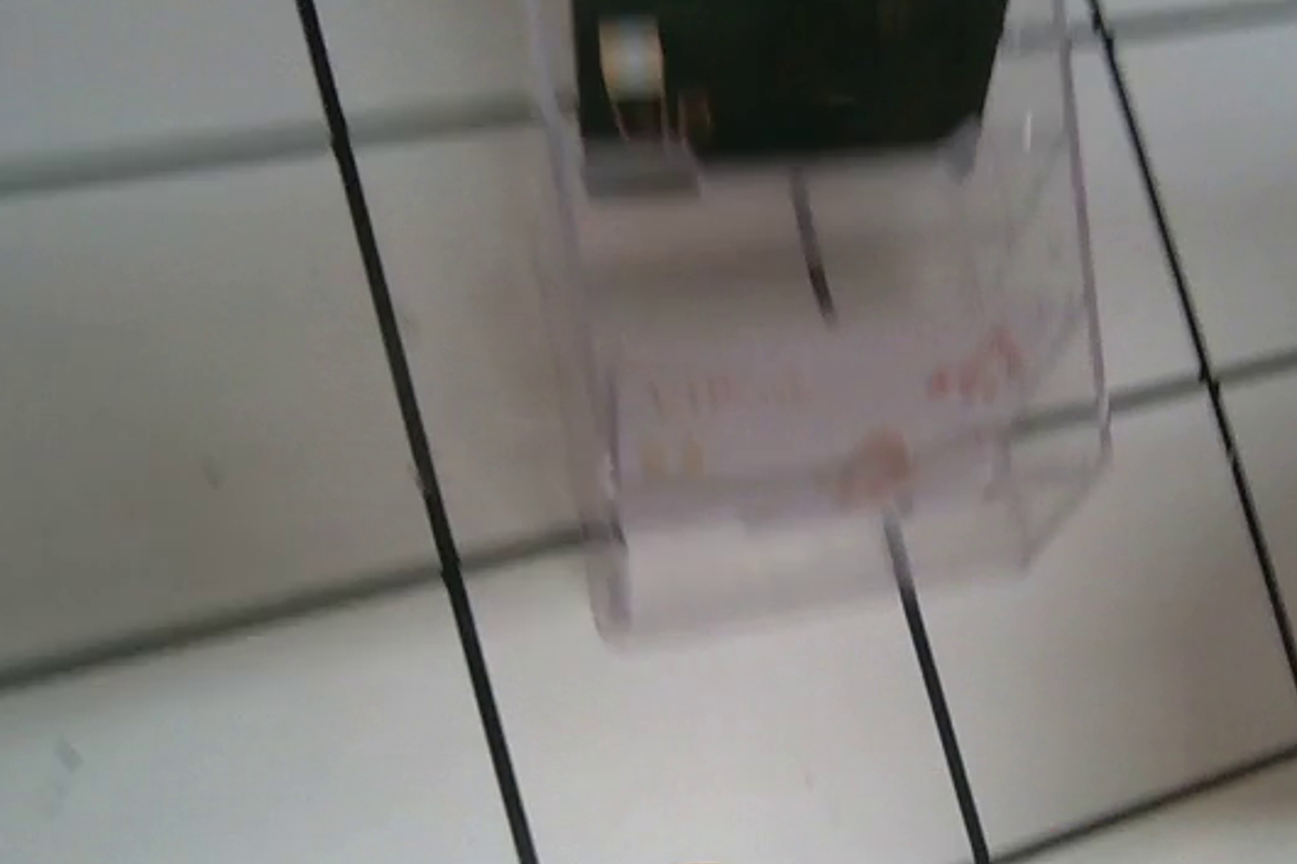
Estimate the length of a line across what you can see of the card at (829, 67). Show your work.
Actual size ~ 8.0 cm
Edges: (581, 67), (992, 67)
Size in the image = 992 - 581 = 411 px
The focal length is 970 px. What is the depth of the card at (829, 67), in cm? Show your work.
Distance from the camera = focal length * actual size / size in the image = 970 * 8.0 / 411 = 18.9 cm
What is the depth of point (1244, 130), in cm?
26.9
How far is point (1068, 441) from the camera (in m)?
0.246
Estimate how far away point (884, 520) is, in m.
0.232
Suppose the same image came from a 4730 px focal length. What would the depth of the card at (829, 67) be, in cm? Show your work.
Distance from the camera = focal length * actual size / size in the image = 4730 * 8.0 / 411 = 92.1 cm
